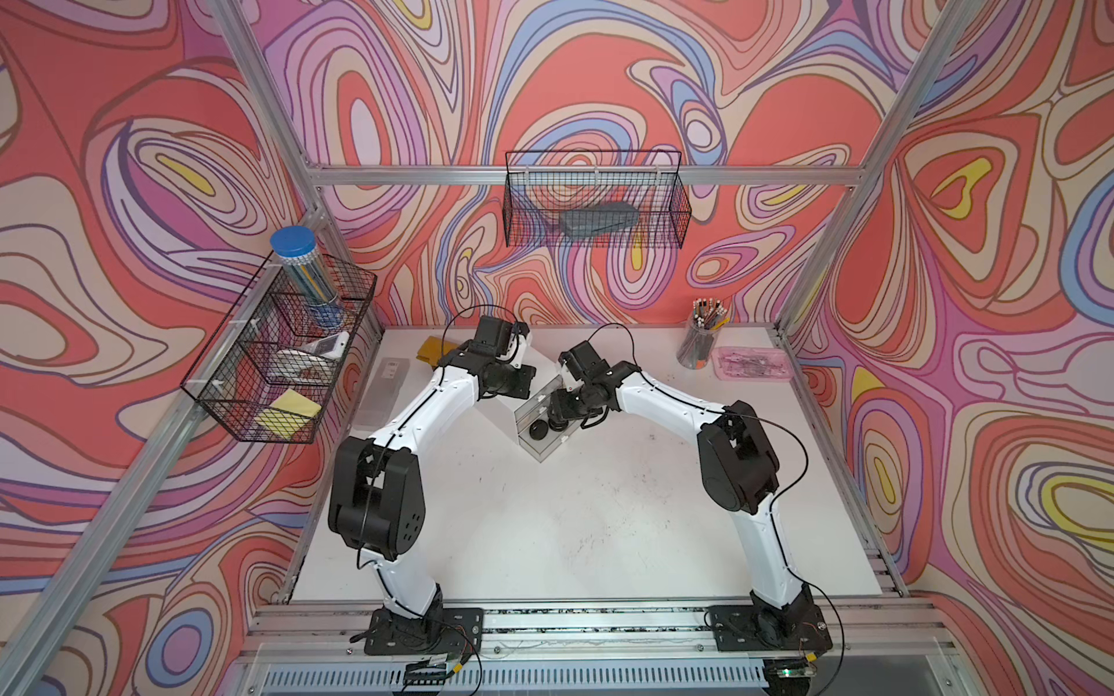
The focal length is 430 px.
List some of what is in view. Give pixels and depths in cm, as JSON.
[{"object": "yellow sticky notes", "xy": [290, 412], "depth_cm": 63.9}, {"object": "dark object in back basket", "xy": [611, 214], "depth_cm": 89.2}, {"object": "mesh pen holder cup", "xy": [697, 345], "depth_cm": 108.4}, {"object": "blue lid pencil jar", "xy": [297, 247], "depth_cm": 71.1}, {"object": "clear plastic box", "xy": [392, 372], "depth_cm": 109.0}, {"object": "pink transparent pencil case", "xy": [730, 363], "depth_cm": 113.3}]
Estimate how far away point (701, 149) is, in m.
0.90
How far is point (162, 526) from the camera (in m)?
0.59
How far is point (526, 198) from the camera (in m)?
0.98
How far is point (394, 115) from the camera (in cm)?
83.9
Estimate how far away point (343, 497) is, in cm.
48.1
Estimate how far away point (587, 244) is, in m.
1.08
